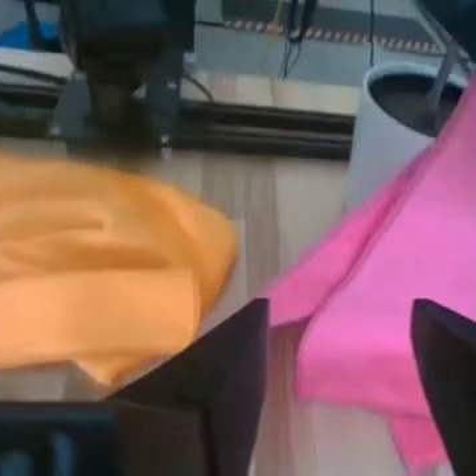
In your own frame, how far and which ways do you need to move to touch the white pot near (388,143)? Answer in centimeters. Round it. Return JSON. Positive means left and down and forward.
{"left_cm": -6, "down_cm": -1, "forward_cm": 27}
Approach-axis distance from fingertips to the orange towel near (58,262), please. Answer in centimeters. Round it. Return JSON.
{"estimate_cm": 21}
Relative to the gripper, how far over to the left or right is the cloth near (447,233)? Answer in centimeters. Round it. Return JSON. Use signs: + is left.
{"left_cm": -5}
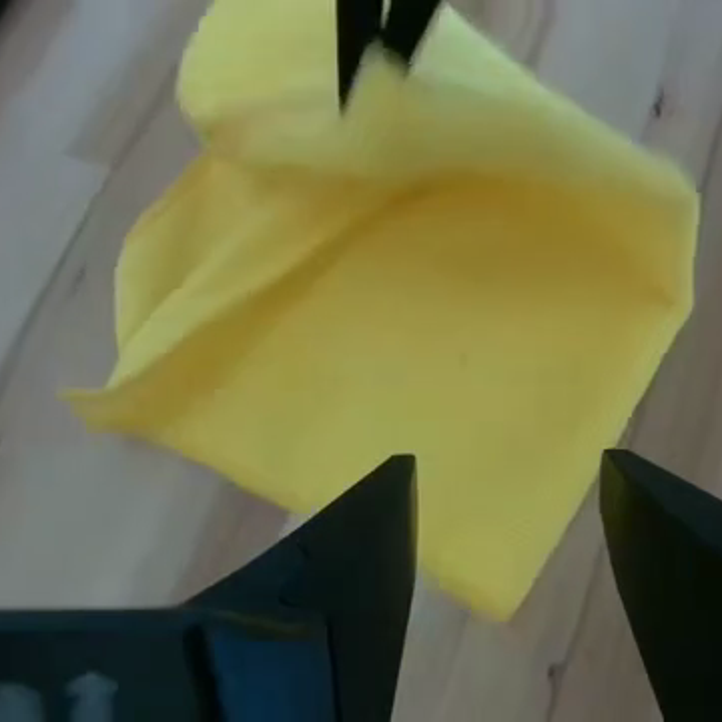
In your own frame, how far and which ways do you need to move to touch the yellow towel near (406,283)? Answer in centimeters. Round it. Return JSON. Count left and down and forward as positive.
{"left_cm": 2, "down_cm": 0, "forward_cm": 14}
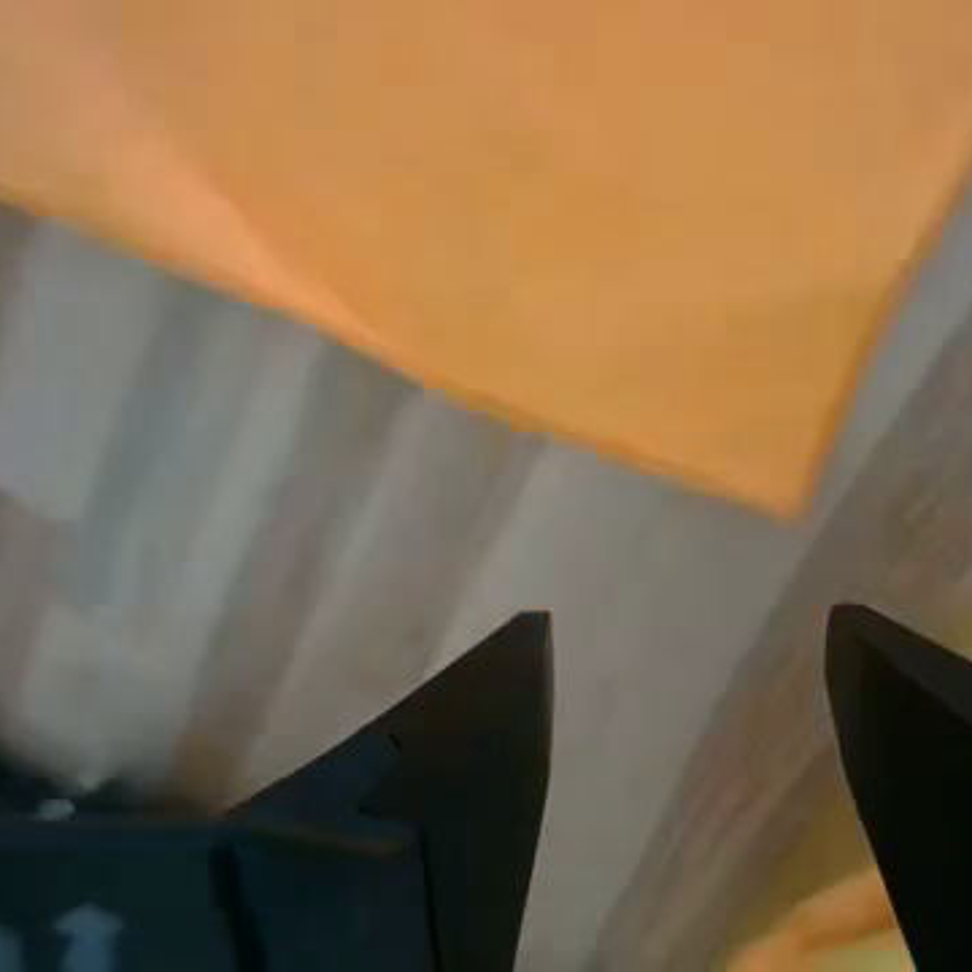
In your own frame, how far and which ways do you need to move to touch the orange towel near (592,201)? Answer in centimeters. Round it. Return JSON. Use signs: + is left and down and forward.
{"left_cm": 1, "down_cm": -5, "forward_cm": 17}
